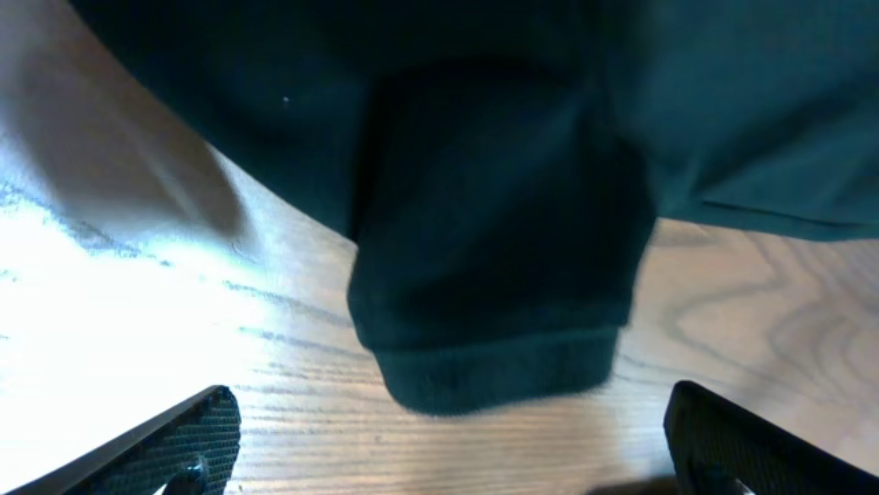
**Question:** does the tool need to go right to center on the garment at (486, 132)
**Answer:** yep

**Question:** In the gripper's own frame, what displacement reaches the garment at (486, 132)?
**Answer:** right: 0.4 inches; up: 2.0 inches; forward: 1.3 inches

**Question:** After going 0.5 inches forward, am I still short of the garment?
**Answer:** yep

